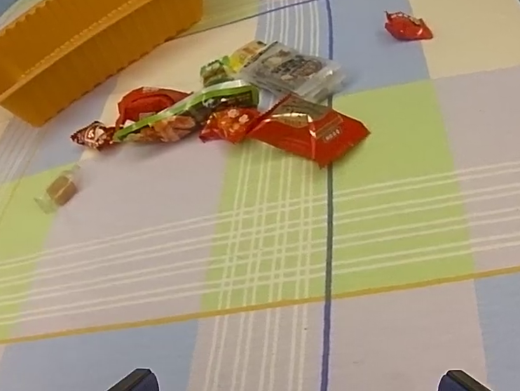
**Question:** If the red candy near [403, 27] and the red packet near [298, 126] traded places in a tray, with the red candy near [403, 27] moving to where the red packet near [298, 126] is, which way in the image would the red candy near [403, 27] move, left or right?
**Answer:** left

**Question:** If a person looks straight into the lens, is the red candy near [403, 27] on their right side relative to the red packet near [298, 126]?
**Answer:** no

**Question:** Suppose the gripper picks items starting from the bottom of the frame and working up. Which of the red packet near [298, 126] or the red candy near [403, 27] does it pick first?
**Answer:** the red packet

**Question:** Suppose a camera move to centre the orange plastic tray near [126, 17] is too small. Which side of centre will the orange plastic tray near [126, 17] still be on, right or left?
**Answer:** left

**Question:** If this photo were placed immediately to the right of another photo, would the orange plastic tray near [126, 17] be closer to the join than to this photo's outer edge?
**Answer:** yes

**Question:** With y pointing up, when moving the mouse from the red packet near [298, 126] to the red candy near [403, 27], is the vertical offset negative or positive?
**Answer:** positive

